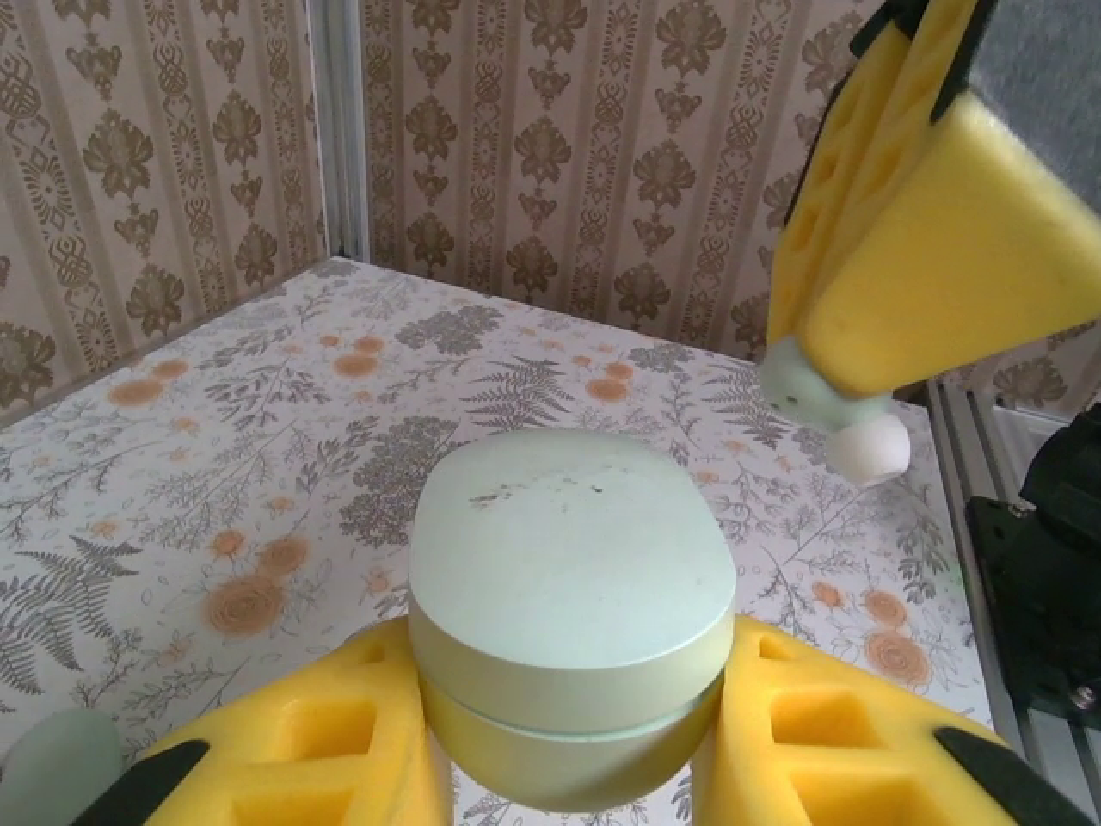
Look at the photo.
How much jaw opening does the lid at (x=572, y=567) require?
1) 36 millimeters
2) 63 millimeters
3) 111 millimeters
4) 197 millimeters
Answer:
1
